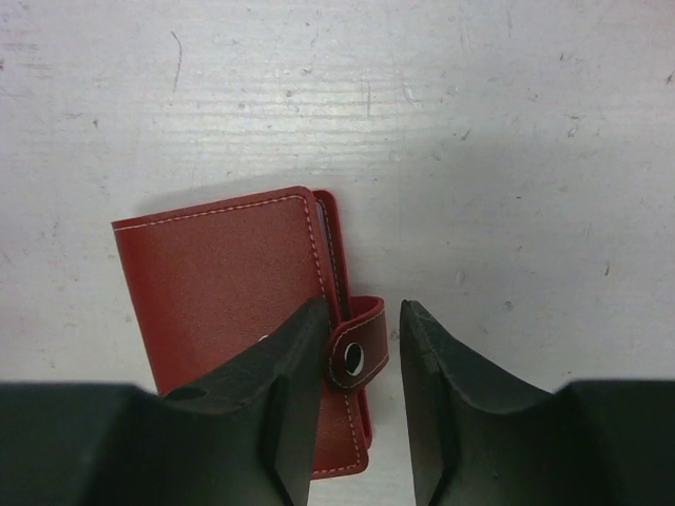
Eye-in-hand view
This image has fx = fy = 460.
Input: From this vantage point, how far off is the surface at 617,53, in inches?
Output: 5.8 in
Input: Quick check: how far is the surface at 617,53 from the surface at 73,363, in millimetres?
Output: 236 mm
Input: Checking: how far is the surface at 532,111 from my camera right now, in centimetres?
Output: 15.4 cm
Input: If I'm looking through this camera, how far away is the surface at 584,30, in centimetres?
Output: 14.6 cm
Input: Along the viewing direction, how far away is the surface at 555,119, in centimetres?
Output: 15.3 cm
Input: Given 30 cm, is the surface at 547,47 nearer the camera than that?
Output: yep
